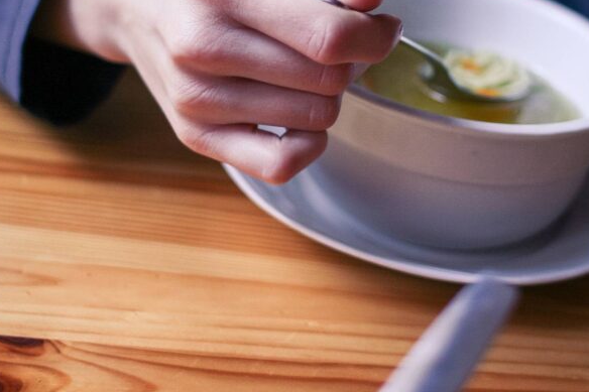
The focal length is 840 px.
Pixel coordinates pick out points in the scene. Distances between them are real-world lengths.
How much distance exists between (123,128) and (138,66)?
3.0 inches

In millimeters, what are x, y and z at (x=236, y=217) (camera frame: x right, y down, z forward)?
(-33, 12, 475)

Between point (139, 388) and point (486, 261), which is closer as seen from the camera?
point (139, 388)

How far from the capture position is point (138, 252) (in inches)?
17.2

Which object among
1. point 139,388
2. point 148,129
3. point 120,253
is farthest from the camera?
point 148,129

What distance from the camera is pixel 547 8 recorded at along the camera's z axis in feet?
1.73

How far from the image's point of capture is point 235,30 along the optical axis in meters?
0.40

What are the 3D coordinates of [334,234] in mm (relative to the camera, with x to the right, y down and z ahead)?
(21, 20, 440)

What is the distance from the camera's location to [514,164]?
411mm

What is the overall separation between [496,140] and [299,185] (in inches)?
5.2

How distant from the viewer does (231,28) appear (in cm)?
40

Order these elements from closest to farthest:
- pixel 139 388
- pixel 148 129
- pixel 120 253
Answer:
pixel 139 388, pixel 120 253, pixel 148 129

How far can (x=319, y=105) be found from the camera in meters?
0.40

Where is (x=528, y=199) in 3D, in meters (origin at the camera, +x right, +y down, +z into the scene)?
(0.12, 0.00, 0.43)

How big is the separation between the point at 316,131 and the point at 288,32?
0.18 ft

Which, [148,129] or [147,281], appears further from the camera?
[148,129]

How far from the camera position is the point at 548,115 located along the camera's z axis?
50 centimetres

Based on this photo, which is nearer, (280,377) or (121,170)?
(280,377)

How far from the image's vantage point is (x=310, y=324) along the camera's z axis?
0.41m

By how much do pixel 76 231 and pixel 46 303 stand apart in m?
0.06

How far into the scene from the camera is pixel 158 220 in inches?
18.2

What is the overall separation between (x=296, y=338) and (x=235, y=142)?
0.10m

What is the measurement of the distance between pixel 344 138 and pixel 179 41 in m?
0.10
